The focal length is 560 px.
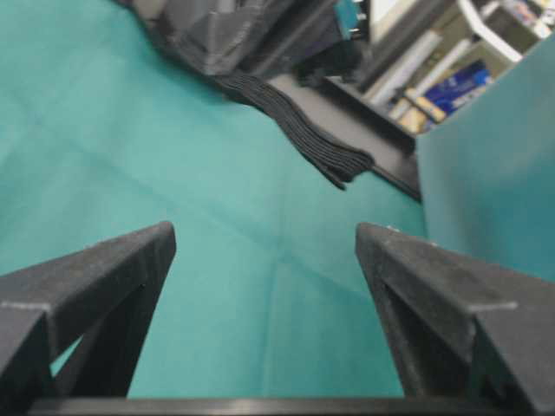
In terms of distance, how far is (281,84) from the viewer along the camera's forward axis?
0.760 meters

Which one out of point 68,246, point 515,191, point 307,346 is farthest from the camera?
point 515,191

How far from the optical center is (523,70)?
2.546 feet

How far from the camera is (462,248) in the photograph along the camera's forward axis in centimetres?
67.0

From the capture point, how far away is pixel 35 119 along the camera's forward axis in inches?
17.71

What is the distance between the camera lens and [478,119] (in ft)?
2.637

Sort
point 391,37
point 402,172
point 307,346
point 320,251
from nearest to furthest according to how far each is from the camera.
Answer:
1. point 307,346
2. point 320,251
3. point 402,172
4. point 391,37

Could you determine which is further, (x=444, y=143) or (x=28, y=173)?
(x=444, y=143)

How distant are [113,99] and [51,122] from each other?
0.081 metres

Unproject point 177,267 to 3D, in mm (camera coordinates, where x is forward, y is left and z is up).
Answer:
(444, 77, -42)

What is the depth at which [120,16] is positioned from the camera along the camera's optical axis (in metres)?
0.621

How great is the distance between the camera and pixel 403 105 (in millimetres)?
2649

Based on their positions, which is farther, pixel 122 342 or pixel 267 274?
pixel 267 274

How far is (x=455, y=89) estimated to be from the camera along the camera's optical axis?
267.2 centimetres

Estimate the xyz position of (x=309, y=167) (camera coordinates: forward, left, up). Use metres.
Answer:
(0.670, -0.040, 0.056)

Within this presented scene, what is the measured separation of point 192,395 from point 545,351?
1.104 ft

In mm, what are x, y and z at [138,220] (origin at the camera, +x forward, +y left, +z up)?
(450, 109, -5)

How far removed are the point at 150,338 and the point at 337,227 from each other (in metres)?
0.293

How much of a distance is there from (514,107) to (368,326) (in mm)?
391

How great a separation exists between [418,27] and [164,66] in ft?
7.714

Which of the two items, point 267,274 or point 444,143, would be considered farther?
point 444,143

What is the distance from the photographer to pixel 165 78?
600 millimetres

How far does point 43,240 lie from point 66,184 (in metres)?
0.059
